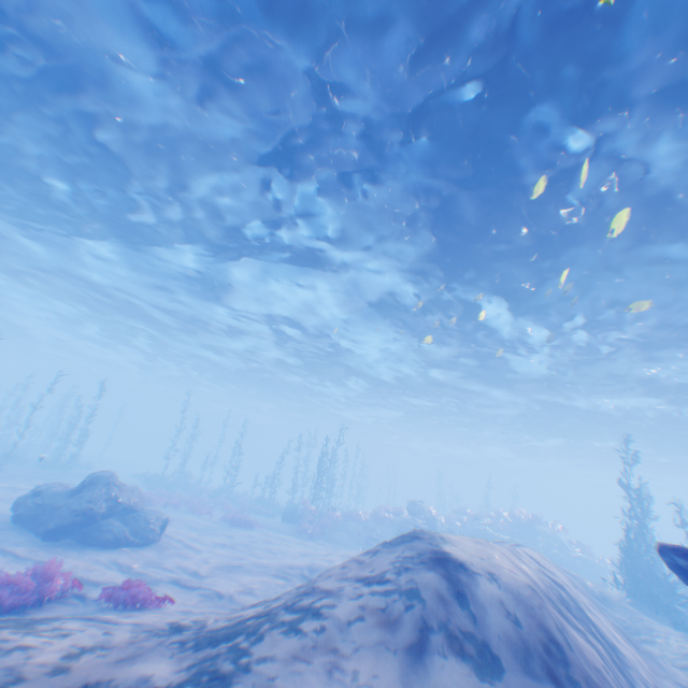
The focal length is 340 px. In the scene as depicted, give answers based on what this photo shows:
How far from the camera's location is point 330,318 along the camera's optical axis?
834 inches

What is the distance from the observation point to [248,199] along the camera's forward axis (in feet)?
42.3

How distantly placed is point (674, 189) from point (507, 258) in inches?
186

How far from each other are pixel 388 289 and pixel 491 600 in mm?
13839

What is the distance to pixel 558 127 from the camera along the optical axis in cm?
840

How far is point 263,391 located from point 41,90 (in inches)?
1562

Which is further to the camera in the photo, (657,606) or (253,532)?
(253,532)

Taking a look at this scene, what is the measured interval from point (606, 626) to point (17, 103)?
69.1 ft

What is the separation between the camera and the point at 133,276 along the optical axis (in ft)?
69.9

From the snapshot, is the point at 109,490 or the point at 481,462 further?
the point at 481,462

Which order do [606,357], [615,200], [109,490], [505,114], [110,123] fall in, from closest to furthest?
[505,114], [615,200], [110,123], [109,490], [606,357]

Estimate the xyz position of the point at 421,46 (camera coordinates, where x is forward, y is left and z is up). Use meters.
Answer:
(7.45, -1.69, 6.44)

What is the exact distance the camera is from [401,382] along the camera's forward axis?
30344 millimetres

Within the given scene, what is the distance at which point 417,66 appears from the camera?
25.6 feet

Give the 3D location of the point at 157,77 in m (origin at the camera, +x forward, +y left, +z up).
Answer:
(9.28, 5.03, 7.18)

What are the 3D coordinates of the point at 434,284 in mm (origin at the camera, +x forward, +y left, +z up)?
(15555, -4107, 2698)

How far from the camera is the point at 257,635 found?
3.59 m

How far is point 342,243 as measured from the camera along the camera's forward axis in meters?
14.2

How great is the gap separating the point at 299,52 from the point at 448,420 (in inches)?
1529

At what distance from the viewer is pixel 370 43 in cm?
759

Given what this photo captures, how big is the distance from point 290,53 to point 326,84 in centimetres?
101

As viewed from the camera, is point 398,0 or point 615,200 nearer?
point 398,0

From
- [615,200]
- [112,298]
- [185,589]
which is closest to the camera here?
[185,589]
